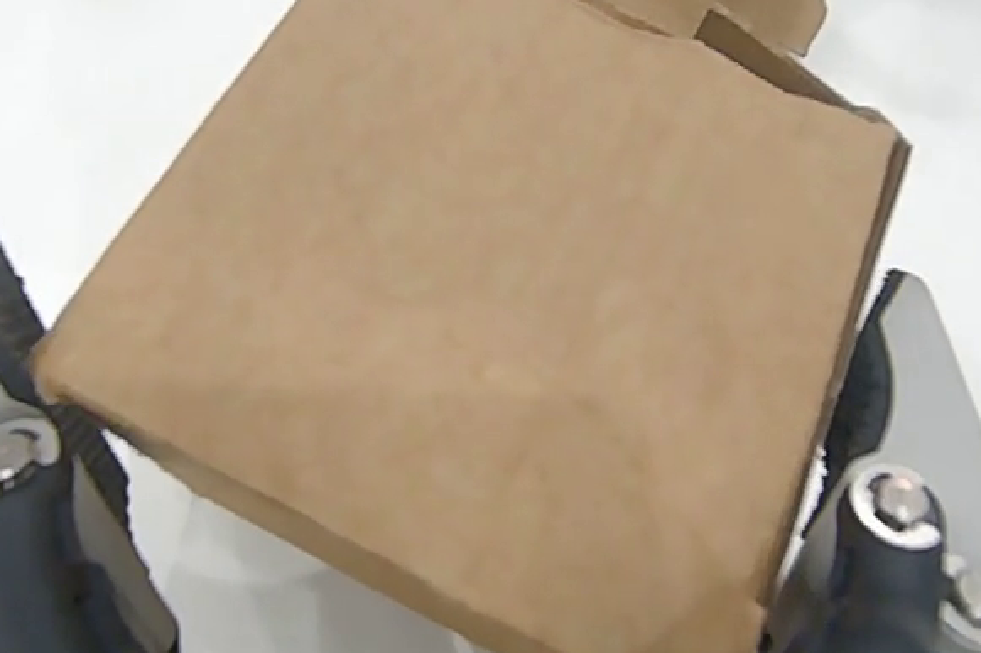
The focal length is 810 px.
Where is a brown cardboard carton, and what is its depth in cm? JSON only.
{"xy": [478, 302], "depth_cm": 9.1}
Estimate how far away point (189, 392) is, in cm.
8.4
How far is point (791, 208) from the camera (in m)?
0.10
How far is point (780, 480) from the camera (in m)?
0.09
